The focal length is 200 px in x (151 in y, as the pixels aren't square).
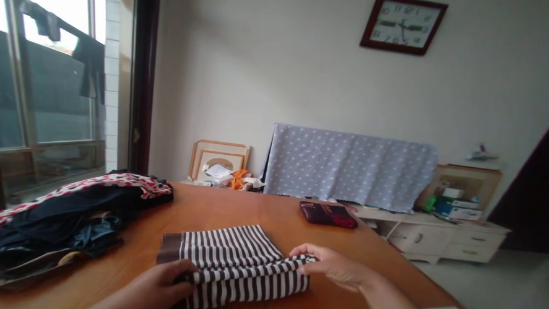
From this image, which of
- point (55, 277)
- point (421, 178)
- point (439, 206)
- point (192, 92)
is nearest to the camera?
point (55, 277)

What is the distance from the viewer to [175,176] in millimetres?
1674

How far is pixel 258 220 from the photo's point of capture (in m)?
0.681

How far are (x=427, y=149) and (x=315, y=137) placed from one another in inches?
36.15

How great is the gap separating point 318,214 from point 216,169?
1.137 metres

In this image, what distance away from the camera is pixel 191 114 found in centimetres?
160.6

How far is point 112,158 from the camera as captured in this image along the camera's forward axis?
4.663ft

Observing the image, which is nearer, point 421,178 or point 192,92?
point 192,92

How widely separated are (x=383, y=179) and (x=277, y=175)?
2.951 feet

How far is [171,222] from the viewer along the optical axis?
22.21 inches

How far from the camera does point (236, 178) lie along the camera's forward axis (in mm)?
1501

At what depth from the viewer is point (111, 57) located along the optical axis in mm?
1262

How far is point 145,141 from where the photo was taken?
1.439 meters

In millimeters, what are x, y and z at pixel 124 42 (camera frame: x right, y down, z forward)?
(-936, -916, 1217)

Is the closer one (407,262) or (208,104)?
(407,262)

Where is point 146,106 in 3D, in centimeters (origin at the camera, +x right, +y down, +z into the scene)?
(-91.9, -45.0, 136.2)

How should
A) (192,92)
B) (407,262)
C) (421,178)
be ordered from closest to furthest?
(407,262) < (192,92) < (421,178)

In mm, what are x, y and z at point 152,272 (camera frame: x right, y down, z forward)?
(-175, 225, 247)

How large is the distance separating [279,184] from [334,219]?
856mm

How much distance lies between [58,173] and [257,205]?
167.6 cm

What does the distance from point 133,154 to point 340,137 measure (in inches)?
62.42

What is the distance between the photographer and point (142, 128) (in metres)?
1.386

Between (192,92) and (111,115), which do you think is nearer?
(111,115)
